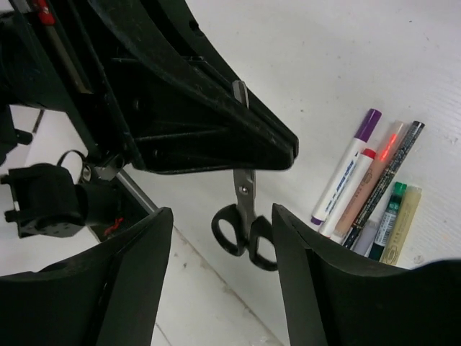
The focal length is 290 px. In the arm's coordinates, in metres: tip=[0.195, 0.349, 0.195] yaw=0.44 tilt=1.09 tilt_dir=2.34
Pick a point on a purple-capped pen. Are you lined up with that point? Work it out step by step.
Purple-capped pen: pixel (335, 187)
Where the gripper would land, going straight down: (313, 210)
Error right in the picture: about 0.024 m
Error up in the picture: about 0.022 m
Picture right, in the arm's axes = (cos(yaw), sin(yaw)) = (cos(0.44), sin(0.44)) = (0.905, 0.426)
Picture up, in the arm's axes = (-sin(yaw), cos(yaw)) = (-0.426, 0.905)
Move = error right * picture right + error up * picture up = 0.024 * (0.905, 0.426) + 0.022 * (-0.426, 0.905) = (0.012, 0.030) m
Goal = tip + move = (0.195, 0.349) + (0.012, 0.030) = (0.207, 0.379) m
Distance to move = sqrt(0.012^2 + 0.030^2) = 0.032 m
Lined up (within 0.02 m)? 0.032 >= 0.02, so no
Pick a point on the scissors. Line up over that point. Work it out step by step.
Scissors: pixel (250, 228)
Where the gripper would land, going straight down: (313, 210)
Error right in the picture: about -0.014 m
Error up in the picture: about -0.012 m
Picture right, in the arm's axes = (cos(yaw), sin(yaw)) = (cos(0.44), sin(0.44)) = (0.905, 0.426)
Picture up, in the arm's axes = (-sin(yaw), cos(yaw)) = (-0.426, 0.905)
Move = error right * picture right + error up * picture up = -0.014 * (0.905, 0.426) + (-0.012) * (-0.426, 0.905) = (-0.008, -0.017) m
Goal = tip + move = (0.195, 0.349) + (-0.008, -0.017) = (0.187, 0.332) m
Distance to move = sqrt((-0.008)^2 + (-0.017)^2) = 0.019 m
Lined up already (within 0.02 m)? 0.019 < 0.02, so yes
